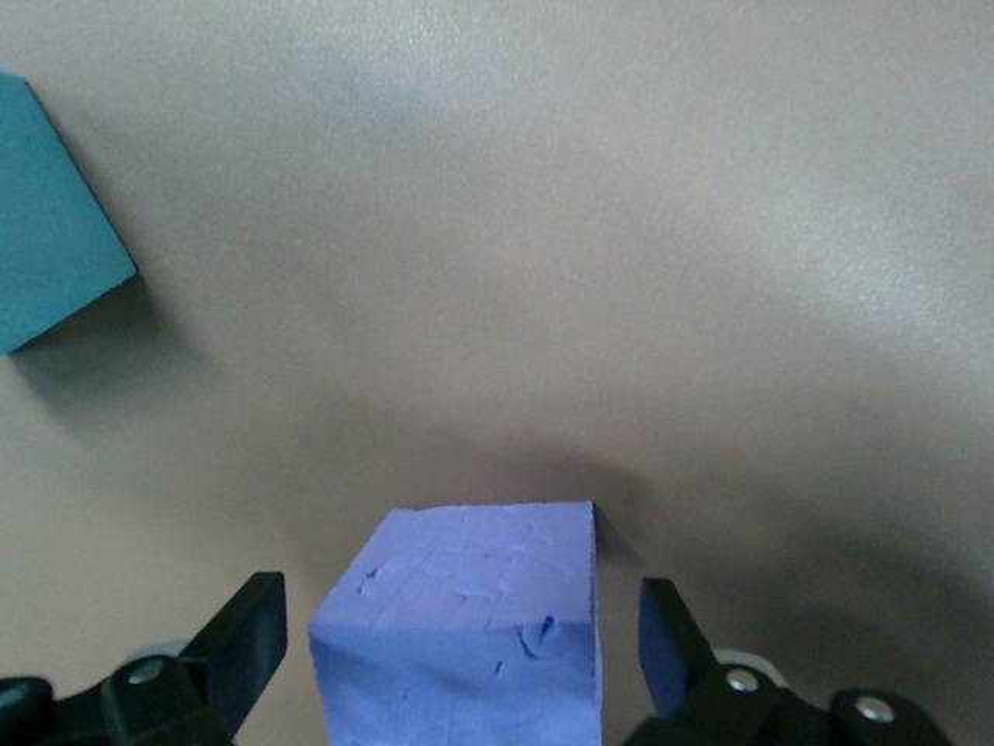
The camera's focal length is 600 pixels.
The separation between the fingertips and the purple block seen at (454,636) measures 4.4 cm.
